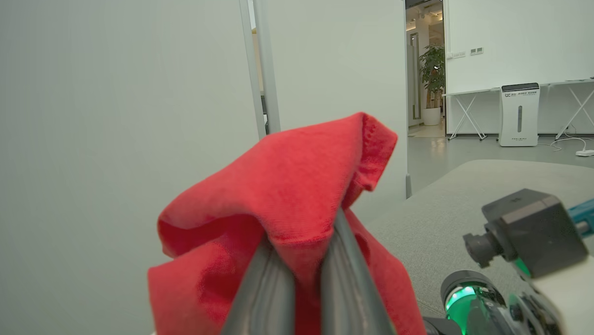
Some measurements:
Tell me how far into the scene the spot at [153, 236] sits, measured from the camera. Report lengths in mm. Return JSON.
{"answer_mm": 557}

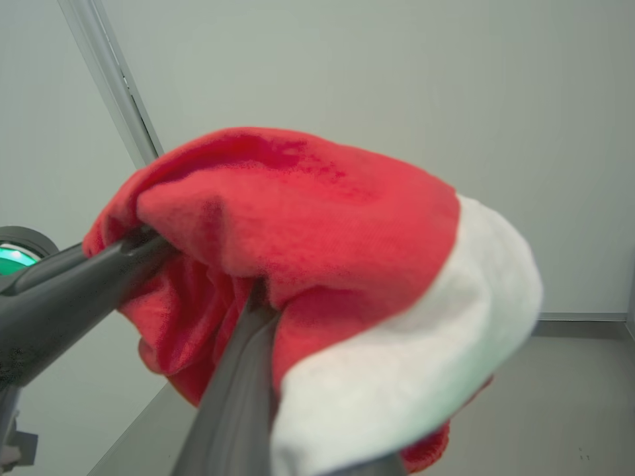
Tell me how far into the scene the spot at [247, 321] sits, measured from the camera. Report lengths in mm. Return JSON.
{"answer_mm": 78}

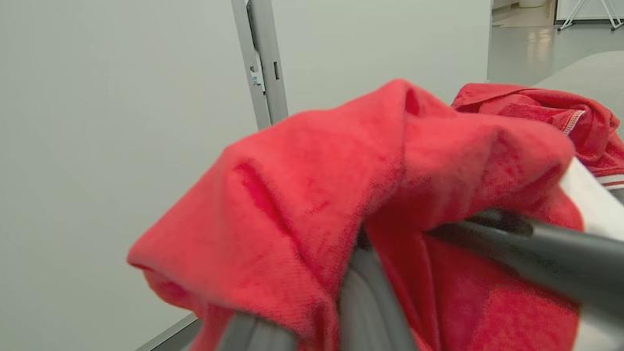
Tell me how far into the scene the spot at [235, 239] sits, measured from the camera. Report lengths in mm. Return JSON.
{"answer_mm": 77}

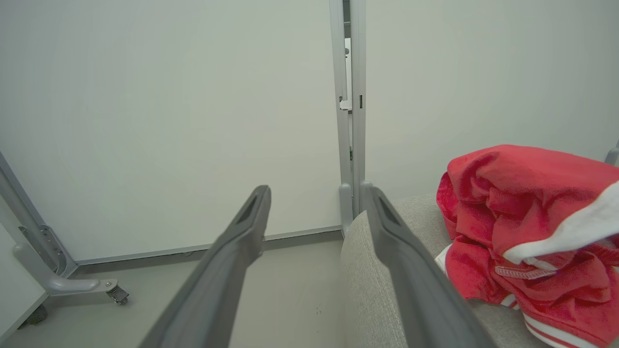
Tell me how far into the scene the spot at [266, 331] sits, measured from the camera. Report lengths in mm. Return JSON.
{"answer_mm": 580}

